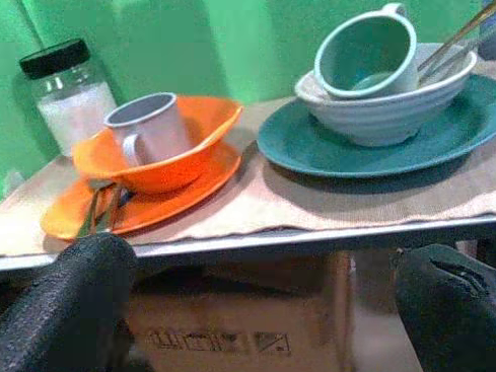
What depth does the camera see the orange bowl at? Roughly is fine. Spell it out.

eighteen inches

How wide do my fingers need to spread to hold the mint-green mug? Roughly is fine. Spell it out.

three inches

